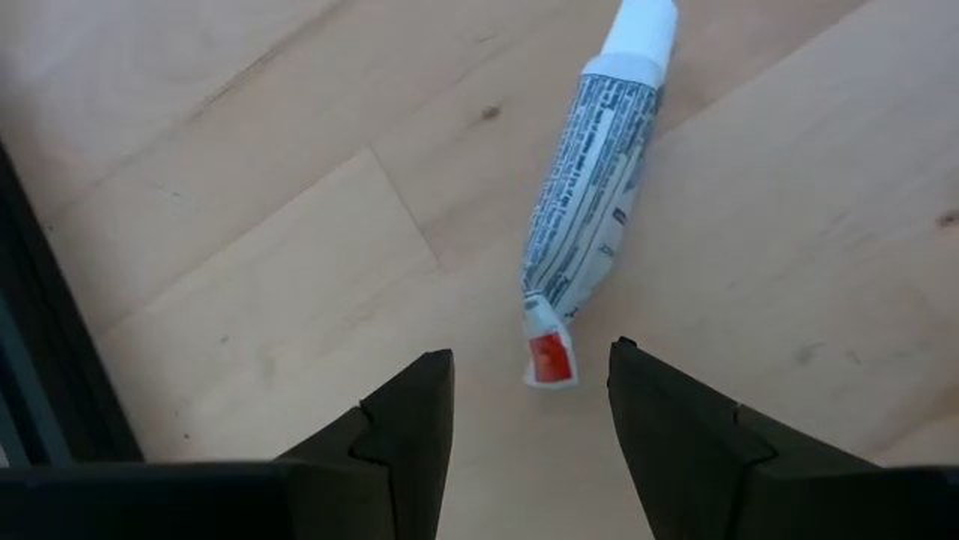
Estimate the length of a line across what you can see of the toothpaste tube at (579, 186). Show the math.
Actual size ~ 2.2 cm
Opposite edges: (548, 177), (633, 203)
Size in pixels = sqrt((633 - 548)**2 + (203 - 177)**2) = 89 px
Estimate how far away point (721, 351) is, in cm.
12.4
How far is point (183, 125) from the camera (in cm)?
16.0
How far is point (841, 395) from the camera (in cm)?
11.8
